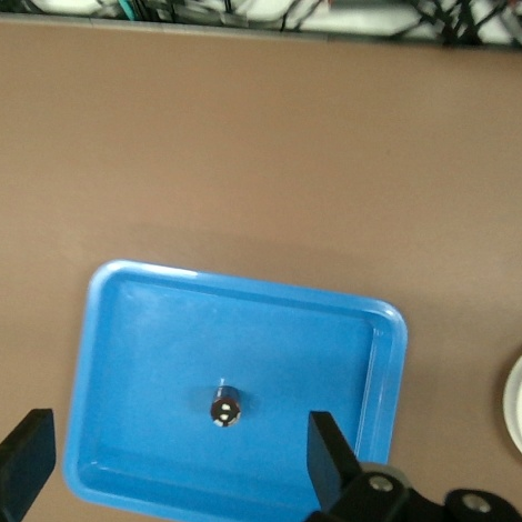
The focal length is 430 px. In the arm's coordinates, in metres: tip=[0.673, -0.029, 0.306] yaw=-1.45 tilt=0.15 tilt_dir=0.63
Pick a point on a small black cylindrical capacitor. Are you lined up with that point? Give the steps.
Small black cylindrical capacitor: at (224, 411)
Spot straight below the gripper: (220, 339)
Gap right in the picture ~ 0.005 m
Gap up in the picture ~ -0.066 m
Picture right, in the arm's axes = (cos(yaw), sin(yaw)) = (cos(-1.45), sin(-1.45)) = (0.121, -0.993)
Picture up, in the arm's axes = (-sin(yaw), cos(yaw)) = (0.993, 0.121)
Move = gap right * picture right + gap up * picture up = 0.005 * (0.121, -0.993) + (-0.066) * (0.993, 0.121) = (-0.065, -0.013) m
Target = tip + move = (0.673, -0.029) + (-0.065, -0.013) = (0.608, -0.042) m
Distance to move = sqrt((-0.065)**2 + (-0.013)**2) = 0.066 m
Lined up (within 0.02 m)? 0.066 >= 0.02, so no
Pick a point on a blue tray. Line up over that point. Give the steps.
Blue tray: at (171, 333)
Spot straight below the gripper: (220, 339)
Gap right in the picture ~ -0.054 m
Gap up in the picture ~ 0.007 m
Picture right, in the arm's axes = (cos(yaw), sin(yaw)) = (cos(-1.45), sin(-1.45)) = (0.121, -0.993)
Picture up, in the arm's axes = (-sin(yaw), cos(yaw)) = (0.993, 0.121)
Move = gap right * picture right + gap up * picture up = -0.054 * (0.121, -0.993) + 0.007 * (0.993, 0.121) = (0.000, 0.054) m
Target = tip + move = (0.673, -0.029) + (0.000, 0.054) = (0.673, 0.025) m
Distance to move = sqrt(0.000**2 + 0.054**2) = 0.054 m
Already lined up (within 0.02 m)? 0.054 >= 0.02, so no
